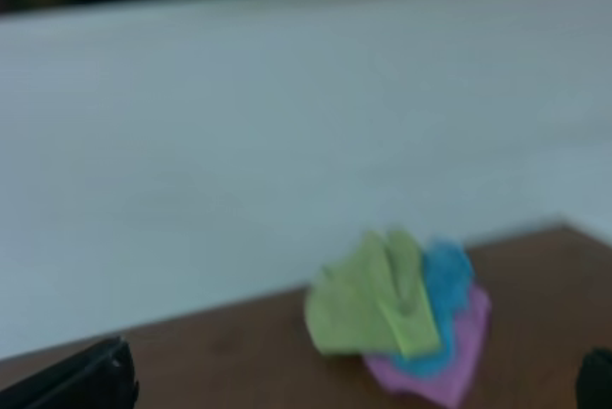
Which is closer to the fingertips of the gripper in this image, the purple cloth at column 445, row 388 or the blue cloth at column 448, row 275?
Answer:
purple cloth
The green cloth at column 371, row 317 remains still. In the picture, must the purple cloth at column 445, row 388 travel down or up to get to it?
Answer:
up
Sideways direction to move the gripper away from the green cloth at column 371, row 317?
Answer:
left
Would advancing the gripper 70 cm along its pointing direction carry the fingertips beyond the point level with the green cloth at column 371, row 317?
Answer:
Yes.
